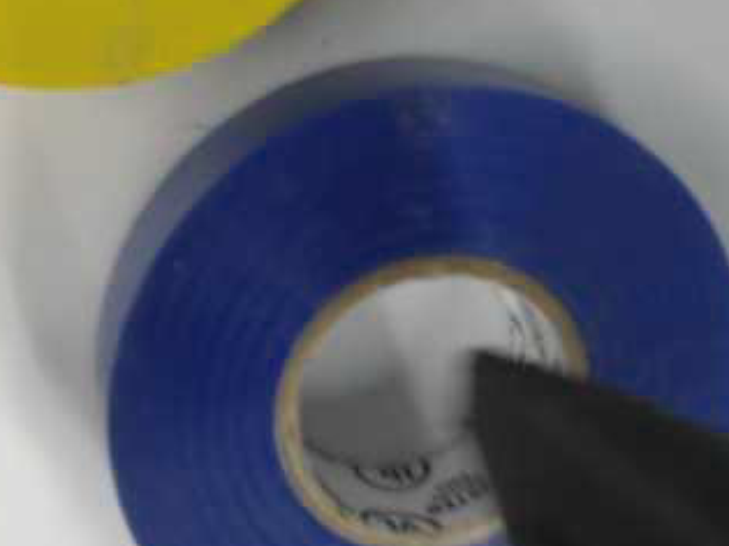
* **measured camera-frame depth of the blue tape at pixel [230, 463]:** 17.7 centimeters.
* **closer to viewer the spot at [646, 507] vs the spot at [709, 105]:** The spot at [646, 507].
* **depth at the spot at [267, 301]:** 17.2 centimeters.
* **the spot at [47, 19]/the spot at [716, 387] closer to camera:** The spot at [47, 19].
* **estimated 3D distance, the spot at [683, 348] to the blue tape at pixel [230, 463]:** 5.7 centimeters.
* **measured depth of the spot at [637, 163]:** 17.9 centimeters.
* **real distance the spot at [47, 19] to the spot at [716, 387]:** 9.2 centimeters.
